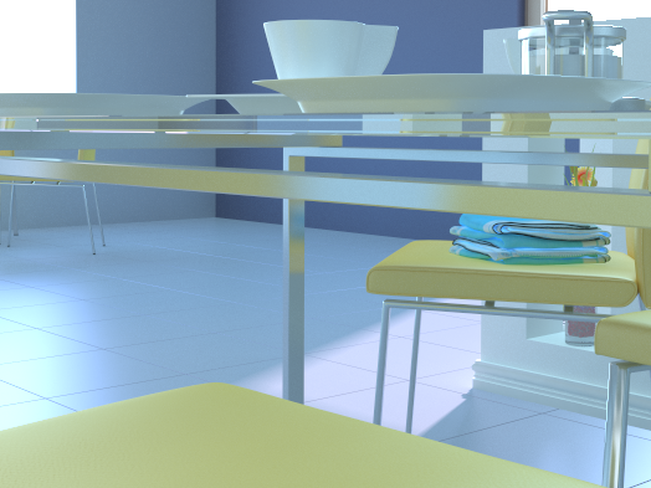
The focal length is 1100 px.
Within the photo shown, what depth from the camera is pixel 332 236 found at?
5.89 meters

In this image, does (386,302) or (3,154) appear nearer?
(386,302)

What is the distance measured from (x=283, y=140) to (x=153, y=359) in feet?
4.46

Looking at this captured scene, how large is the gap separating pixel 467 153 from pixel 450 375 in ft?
4.21

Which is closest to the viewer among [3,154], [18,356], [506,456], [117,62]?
[506,456]

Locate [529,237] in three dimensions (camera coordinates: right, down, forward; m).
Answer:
(0.31, -0.01, 1.65)

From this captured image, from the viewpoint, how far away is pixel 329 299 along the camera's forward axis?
12.3 ft

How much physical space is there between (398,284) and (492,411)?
77cm

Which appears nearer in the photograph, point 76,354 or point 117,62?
point 76,354

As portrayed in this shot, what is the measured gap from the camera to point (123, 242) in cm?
556

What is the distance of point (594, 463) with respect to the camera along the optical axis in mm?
1935

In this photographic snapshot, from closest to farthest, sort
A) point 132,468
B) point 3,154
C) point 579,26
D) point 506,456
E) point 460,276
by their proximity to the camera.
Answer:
1. point 132,468
2. point 579,26
3. point 460,276
4. point 506,456
5. point 3,154

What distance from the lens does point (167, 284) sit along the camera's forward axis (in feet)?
13.4

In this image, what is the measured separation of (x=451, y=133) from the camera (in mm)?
525

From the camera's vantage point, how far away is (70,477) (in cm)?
67

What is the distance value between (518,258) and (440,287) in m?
0.13

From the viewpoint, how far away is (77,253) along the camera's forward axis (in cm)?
508

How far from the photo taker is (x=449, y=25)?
5443 millimetres

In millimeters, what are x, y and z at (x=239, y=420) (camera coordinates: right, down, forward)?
(-59, 121, 774)

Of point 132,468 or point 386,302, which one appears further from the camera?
point 386,302

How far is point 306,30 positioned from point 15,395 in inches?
67.4

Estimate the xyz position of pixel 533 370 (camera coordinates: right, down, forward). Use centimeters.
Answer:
(45, 27, 237)

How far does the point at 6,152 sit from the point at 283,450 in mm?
5384
